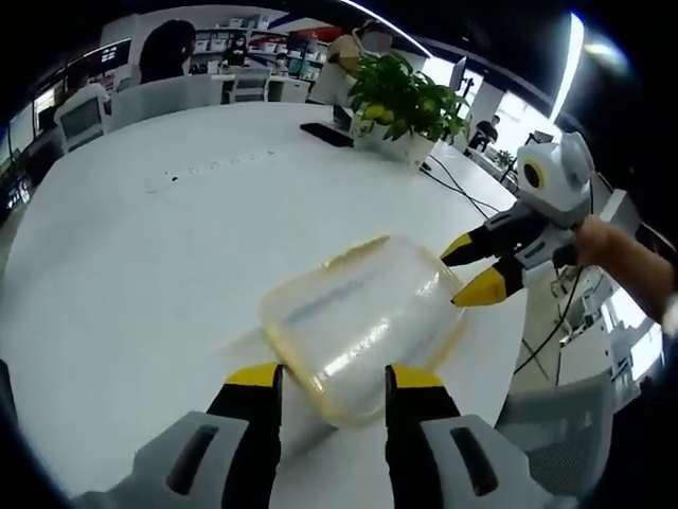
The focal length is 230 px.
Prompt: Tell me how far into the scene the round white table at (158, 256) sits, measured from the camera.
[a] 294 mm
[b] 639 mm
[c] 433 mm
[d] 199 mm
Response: [d] 199 mm

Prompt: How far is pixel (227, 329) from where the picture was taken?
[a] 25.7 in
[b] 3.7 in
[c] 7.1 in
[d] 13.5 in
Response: [c] 7.1 in

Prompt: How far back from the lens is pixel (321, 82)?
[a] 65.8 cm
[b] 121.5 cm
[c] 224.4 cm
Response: [b] 121.5 cm

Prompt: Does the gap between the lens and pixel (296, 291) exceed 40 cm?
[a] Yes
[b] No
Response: [b] No

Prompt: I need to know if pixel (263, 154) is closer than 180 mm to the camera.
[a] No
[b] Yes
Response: [a] No

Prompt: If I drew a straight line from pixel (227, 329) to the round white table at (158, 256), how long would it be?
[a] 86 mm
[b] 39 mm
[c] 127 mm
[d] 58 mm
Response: [c] 127 mm

